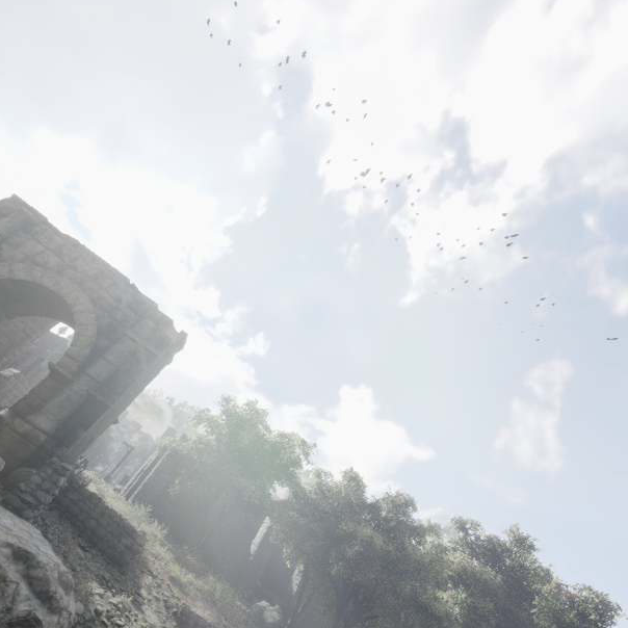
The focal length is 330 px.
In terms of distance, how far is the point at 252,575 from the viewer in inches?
970

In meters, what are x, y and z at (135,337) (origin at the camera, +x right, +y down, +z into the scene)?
(-5.27, 0.72, 9.79)

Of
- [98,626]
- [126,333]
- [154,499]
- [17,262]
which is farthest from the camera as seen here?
[154,499]

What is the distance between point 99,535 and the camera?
29.6 ft

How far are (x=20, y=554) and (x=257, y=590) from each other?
87.1 feet

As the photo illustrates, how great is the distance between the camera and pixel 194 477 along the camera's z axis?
1803 cm

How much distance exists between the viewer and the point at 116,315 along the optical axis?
457 inches

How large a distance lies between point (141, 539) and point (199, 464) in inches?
356

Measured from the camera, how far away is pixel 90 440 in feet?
26.8

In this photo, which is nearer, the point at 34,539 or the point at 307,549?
the point at 34,539

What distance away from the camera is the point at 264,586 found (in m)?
29.1

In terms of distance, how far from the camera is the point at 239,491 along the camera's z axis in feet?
63.6

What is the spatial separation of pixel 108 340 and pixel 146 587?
737 cm

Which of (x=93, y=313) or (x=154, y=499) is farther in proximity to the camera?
(x=154, y=499)

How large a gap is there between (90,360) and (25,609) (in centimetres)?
750

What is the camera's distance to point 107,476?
3697 centimetres

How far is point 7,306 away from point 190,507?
765 inches

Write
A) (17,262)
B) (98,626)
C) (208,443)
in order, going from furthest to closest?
(208,443)
(17,262)
(98,626)

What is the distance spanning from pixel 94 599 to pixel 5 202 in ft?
41.3

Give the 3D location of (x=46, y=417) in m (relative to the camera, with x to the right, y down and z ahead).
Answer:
(-7.56, 2.94, 9.29)

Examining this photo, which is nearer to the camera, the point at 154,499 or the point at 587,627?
the point at 587,627

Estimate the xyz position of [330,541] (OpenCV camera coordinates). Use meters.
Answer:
(0.72, 10.38, 14.90)

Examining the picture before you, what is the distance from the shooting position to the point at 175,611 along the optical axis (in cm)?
895
